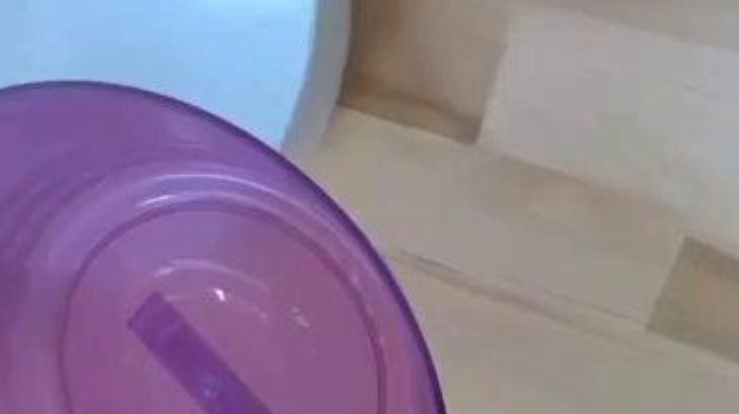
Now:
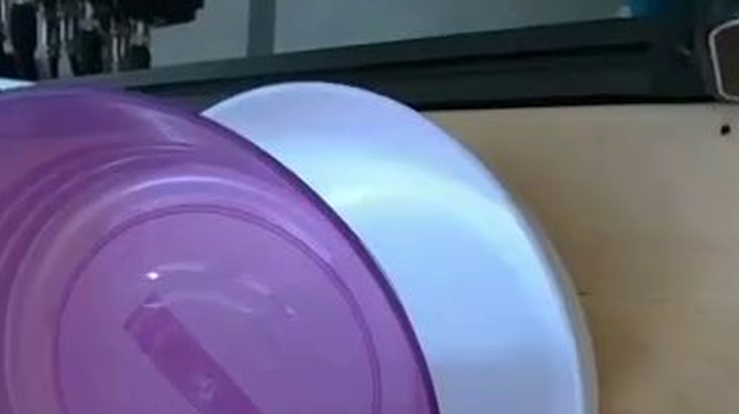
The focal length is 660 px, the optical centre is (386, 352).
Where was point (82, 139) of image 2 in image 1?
moved
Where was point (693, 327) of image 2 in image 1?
[453, 13]
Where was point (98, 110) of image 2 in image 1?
moved
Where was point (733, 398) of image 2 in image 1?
[473, 76]
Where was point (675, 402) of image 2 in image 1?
[431, 78]
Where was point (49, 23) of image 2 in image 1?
out of view
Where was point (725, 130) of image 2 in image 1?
out of view
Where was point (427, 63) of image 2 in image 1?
out of view
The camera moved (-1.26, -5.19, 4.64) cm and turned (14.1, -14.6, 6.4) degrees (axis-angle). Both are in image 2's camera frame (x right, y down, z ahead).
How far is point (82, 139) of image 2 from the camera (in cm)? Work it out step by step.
In image 1: it moved, so can't triangulate
Depth by eye ≈ 11.4 cm
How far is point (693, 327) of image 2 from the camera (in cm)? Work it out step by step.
In image 1: (453, 13)
Lens distortion: small
With the camera's turn undone = (453, 13) rotated by (-14.1, 14.6, -6.4) degrees = (588, 173)
Disparity in y = 173 - 327 = -154 px
Pixels from centre = 173 - 352 = -179 px
Depth = (focal length * move down - pixels from centre * move ahead) / disparity = (660 * (-5.19) - (-179) * 4.64) / (-154) = (-3425.4 - (-830.56)) / (-154) = -2594.84 / (-154) = 16.8 cm
